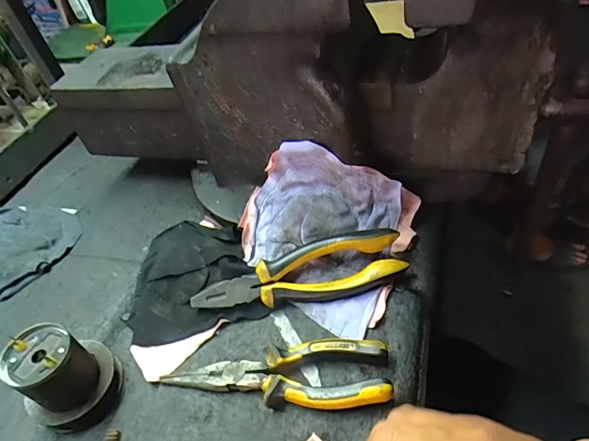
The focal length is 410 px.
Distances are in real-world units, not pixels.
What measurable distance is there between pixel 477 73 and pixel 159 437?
391mm

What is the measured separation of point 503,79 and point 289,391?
0.299 meters

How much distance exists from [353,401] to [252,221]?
7.97 inches

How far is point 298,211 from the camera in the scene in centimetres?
41.4

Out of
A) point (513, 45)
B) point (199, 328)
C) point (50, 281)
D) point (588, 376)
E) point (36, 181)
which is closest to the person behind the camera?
point (513, 45)

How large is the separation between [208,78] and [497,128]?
26.3 cm

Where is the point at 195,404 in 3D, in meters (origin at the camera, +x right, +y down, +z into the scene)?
(-0.083, 0.155, 0.347)

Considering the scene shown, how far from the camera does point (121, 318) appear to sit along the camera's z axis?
426 mm

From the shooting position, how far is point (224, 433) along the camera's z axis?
32.8cm

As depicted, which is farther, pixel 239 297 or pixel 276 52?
pixel 239 297

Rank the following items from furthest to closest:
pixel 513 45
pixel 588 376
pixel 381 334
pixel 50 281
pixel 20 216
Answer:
pixel 588 376 > pixel 20 216 > pixel 50 281 > pixel 381 334 > pixel 513 45

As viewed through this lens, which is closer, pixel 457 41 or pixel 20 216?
pixel 457 41

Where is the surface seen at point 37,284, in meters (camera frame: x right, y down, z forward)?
(-0.295, 0.074, 0.479)

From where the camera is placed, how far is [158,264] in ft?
1.420

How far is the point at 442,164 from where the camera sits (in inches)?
15.74

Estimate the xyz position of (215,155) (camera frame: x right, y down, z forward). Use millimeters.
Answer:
(-87, -72, 452)

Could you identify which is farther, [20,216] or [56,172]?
[56,172]

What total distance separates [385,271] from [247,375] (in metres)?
0.150

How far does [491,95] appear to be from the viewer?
1.088 feet

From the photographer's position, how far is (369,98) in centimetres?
36.5

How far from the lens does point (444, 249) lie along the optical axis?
4.619ft

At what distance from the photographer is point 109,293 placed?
1.469 ft

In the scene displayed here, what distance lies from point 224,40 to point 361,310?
26.3 centimetres
